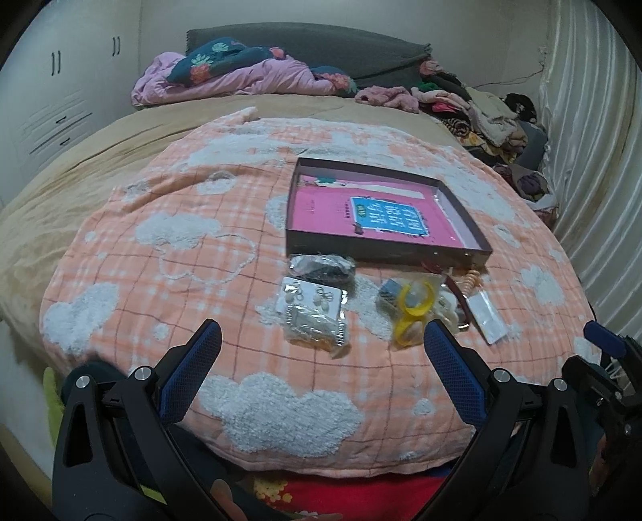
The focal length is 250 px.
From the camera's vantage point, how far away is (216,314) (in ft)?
0.781

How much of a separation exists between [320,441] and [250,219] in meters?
0.300

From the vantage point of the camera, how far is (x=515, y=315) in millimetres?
272

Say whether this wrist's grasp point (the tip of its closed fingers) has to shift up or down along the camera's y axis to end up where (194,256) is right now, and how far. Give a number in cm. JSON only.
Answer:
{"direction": "up", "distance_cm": 3.3}

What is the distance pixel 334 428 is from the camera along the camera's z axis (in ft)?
0.626

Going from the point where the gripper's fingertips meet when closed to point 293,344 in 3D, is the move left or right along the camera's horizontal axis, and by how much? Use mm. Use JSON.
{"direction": "left", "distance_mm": 26}

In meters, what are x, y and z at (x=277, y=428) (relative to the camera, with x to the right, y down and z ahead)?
(-0.039, 0.162, 0.187)

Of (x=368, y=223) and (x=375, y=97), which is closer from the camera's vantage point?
(x=368, y=223)

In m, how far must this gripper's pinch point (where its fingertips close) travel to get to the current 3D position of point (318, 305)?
0.128

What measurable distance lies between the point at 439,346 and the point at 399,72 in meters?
2.272

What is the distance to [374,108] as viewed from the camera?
1208mm

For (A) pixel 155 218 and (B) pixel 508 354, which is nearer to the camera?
(B) pixel 508 354

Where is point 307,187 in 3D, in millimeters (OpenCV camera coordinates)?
(-22, -120, 428)

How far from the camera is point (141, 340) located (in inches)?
8.03

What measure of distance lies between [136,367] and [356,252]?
0.952ft

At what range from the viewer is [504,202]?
54.0cm

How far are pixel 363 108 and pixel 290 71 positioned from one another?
0.536 metres

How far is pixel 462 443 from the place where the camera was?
194 millimetres

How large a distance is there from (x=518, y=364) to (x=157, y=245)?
1.687 feet

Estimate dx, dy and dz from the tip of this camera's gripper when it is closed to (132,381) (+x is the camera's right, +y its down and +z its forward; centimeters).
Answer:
(-6.2, 0.7, -7.5)

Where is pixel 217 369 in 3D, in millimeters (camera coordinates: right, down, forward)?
(-99, 109, 204)

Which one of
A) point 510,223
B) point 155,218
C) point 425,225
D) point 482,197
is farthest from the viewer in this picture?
point 482,197

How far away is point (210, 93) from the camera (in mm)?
1159

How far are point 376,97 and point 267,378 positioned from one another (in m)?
1.601

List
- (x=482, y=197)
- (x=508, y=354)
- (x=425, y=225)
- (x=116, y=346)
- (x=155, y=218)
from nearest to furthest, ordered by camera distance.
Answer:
(x=116, y=346), (x=508, y=354), (x=155, y=218), (x=425, y=225), (x=482, y=197)

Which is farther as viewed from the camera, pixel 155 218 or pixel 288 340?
pixel 155 218

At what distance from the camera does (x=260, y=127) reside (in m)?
0.656
